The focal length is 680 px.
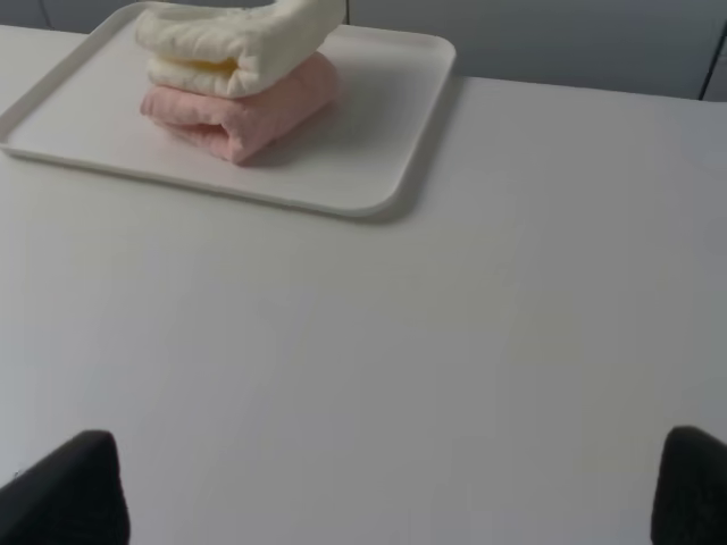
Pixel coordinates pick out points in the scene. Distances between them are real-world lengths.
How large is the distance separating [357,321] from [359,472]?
10.8 cm

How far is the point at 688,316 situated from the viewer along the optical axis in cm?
44.7

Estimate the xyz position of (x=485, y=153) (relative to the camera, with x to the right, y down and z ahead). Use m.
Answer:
(0.104, -0.103, 0.571)

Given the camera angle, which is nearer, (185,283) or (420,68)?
(185,283)

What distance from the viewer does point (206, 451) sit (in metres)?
0.395

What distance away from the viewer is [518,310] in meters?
0.456

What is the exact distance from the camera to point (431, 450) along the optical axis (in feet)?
1.276

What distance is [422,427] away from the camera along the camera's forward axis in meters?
0.399

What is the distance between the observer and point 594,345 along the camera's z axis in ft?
1.425

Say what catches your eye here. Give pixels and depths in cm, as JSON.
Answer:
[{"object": "tray", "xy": [376, 136], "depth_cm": 59.6}]

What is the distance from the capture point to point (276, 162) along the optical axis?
578 mm

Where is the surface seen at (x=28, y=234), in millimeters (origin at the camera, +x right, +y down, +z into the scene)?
(-254, -33, 529)

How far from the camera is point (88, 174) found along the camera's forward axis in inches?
22.67

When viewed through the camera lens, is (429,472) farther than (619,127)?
No

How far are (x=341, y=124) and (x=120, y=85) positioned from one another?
0.745 ft

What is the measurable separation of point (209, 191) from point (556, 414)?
31.9 centimetres

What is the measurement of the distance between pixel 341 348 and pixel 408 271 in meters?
0.081
